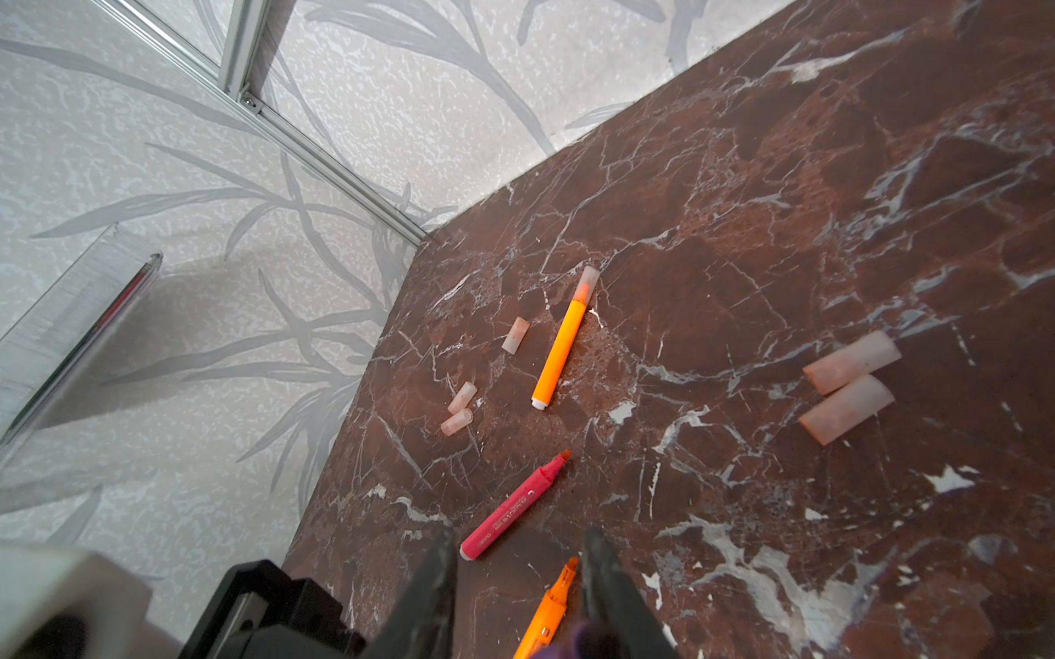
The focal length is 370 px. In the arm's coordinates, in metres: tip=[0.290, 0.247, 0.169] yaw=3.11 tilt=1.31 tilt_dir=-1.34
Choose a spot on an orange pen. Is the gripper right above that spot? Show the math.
Orange pen: pixel (577, 310)
Spot straight below the gripper: (738, 611)
Offset right in the image: about -0.051 m
Offset up in the image: about 0.219 m
Image right, in the arm's axes = (cos(yaw), sin(yaw)) = (cos(3.11), sin(3.11)) = (-1.000, 0.032)
Image up, in the arm's axes = (-sin(yaw), cos(yaw)) = (-0.032, -1.000)
Move = offset right * image right + offset up * image up = -0.051 * (-1.000, 0.032) + 0.219 * (-0.032, -1.000) = (0.044, -0.221) m
Goal = tip + move = (0.290, 0.247) + (0.044, -0.221) = (0.334, 0.026) m
Length of the move = sqrt(0.044^2 + (-0.221)^2) = 0.225 m
Lined up (within 0.02 m)? 0.225 >= 0.02, so no
